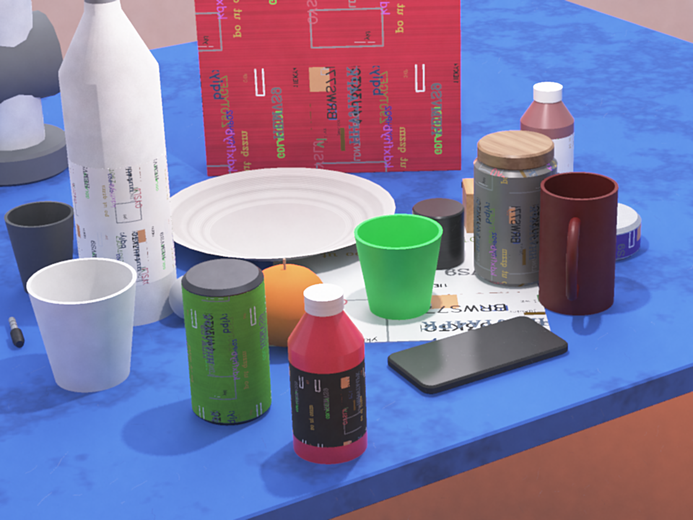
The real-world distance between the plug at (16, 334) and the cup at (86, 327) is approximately fourteen centimetres.
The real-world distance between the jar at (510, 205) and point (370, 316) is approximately sixteen centimetres.
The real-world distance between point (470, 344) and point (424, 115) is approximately forty-five centimetres.
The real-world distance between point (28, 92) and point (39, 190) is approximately eleven centimetres.
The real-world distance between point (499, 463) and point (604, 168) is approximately eighty-eight centimetres.
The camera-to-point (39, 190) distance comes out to one hundred seventy-six centimetres.
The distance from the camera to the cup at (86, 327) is one hundred twenty-nine centimetres.
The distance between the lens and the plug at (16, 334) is one hundred forty-one centimetres.
